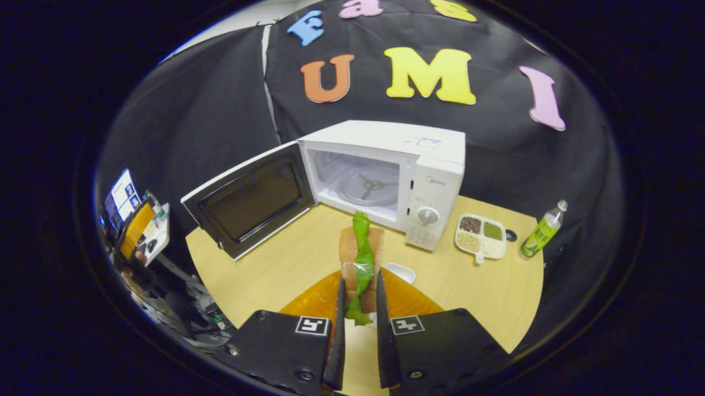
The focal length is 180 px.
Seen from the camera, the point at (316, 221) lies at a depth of 52.9 centimeters.
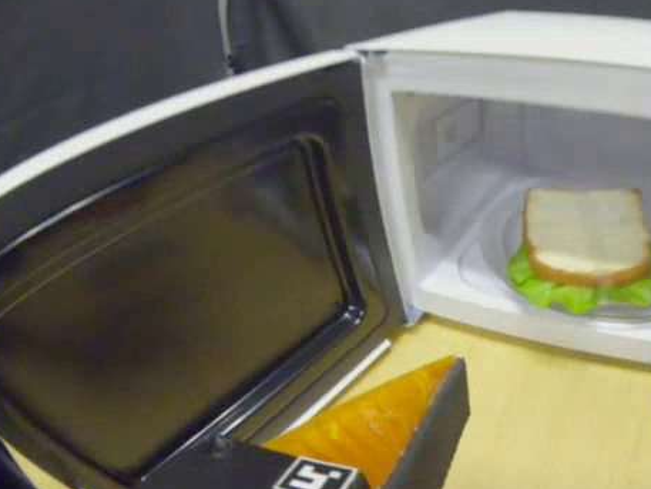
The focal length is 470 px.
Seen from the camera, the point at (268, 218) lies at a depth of 27.8 centimeters.
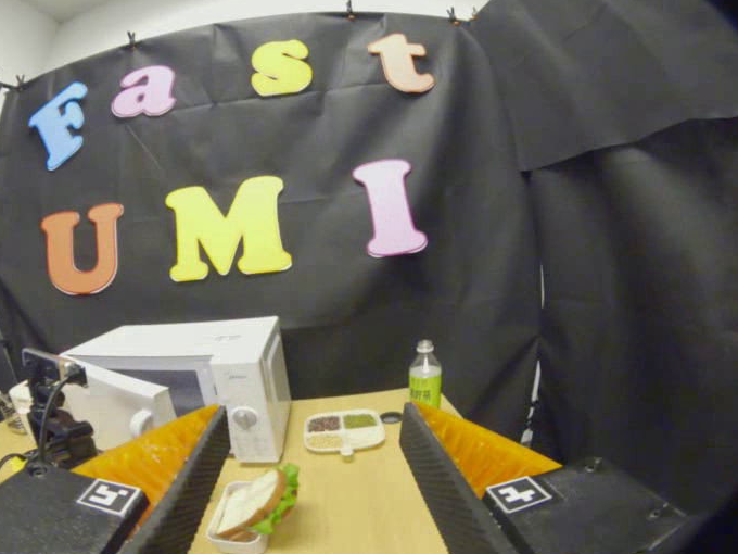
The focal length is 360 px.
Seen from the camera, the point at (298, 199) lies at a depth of 87.0 centimeters.
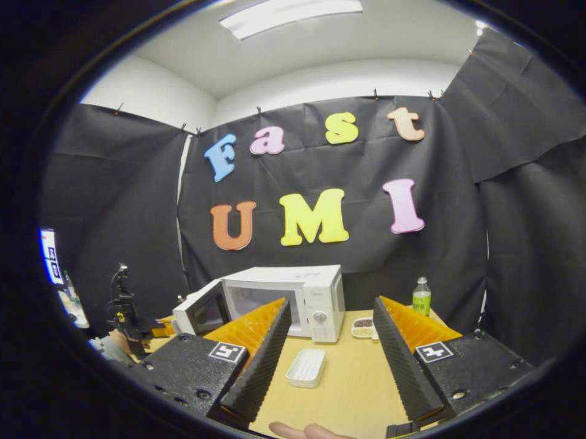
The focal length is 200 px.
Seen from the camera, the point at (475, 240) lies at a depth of 61.8 centimeters.
